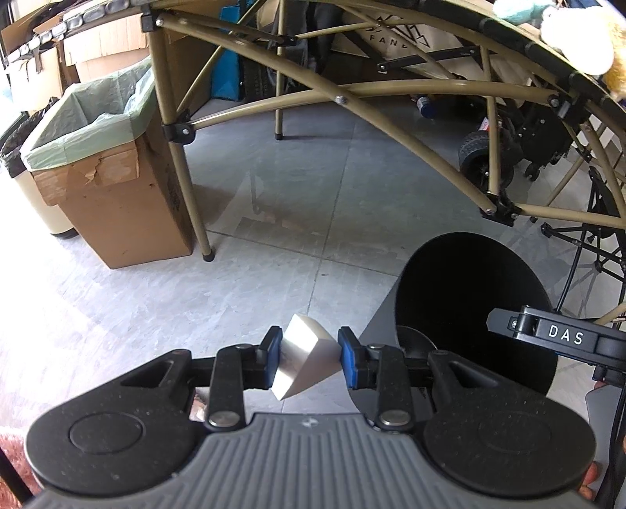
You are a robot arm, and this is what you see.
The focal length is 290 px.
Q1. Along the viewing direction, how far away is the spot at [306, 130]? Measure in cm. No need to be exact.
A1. 81 cm

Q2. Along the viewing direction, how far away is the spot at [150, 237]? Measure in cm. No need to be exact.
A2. 49 cm

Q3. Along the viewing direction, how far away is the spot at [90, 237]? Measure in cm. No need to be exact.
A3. 43 cm

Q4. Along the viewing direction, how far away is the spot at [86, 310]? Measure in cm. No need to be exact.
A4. 48 cm

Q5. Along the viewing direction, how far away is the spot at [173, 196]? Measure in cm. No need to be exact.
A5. 47 cm

